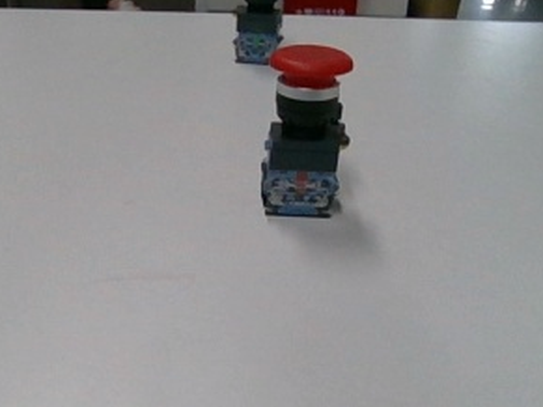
* **the point at column 357, row 398 distance to camera:** 0.255 meters
* **nearest pick (the point at column 36, row 338, the red button):** The point at column 36, row 338
